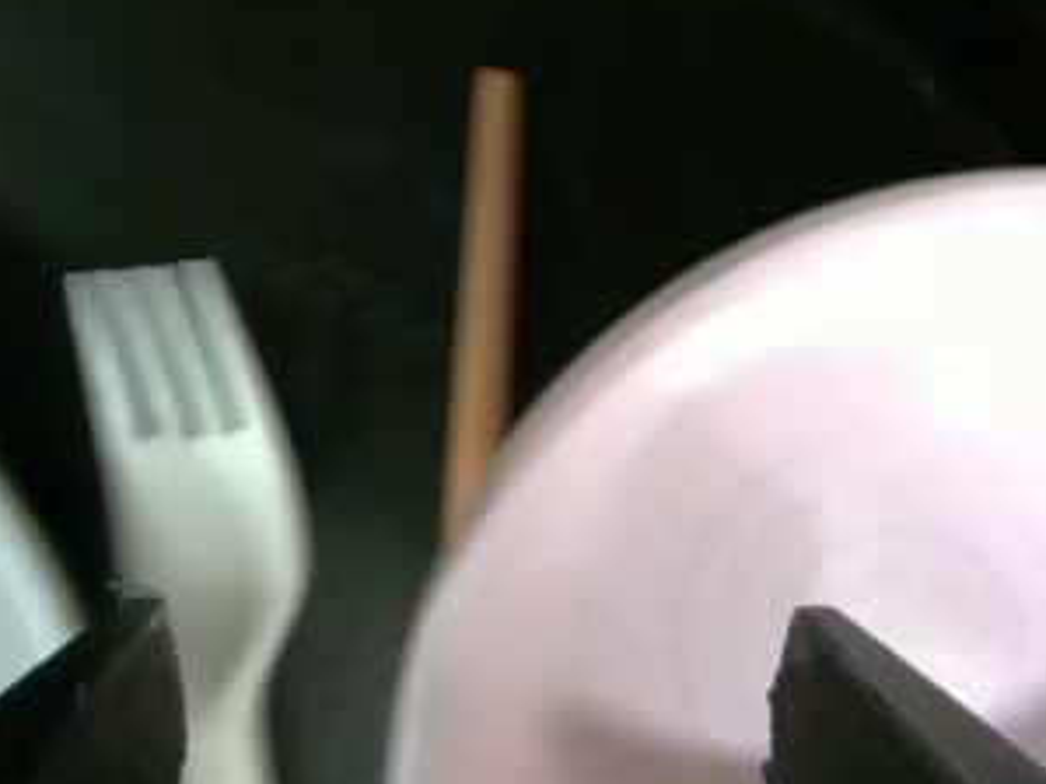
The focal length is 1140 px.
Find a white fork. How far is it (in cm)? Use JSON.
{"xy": [187, 425], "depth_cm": 16.0}
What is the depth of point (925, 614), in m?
0.14
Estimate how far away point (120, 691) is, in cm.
8.0
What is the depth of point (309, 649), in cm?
16.3
